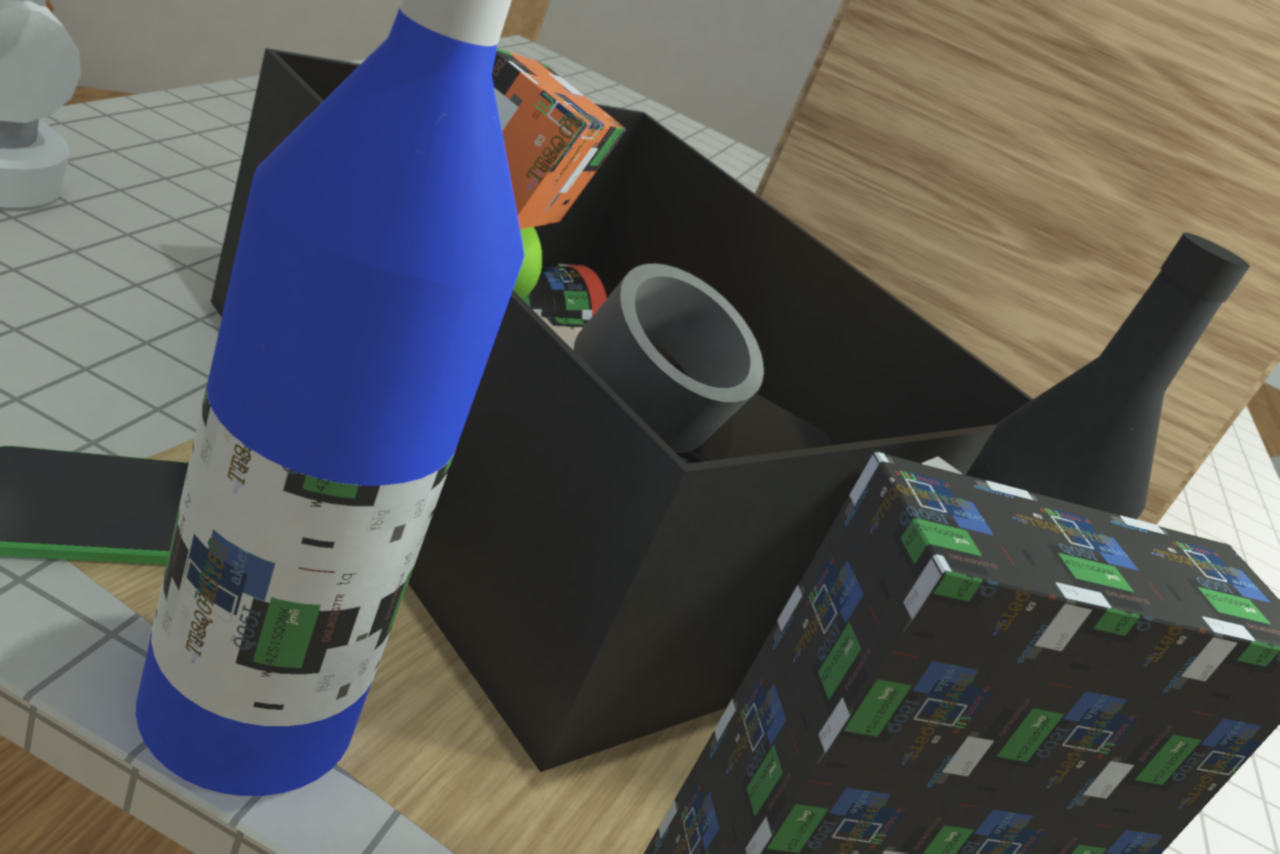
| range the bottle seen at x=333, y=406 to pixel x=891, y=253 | 26 inches |
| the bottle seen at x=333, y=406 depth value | 14 inches |
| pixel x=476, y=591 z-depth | 21 inches |
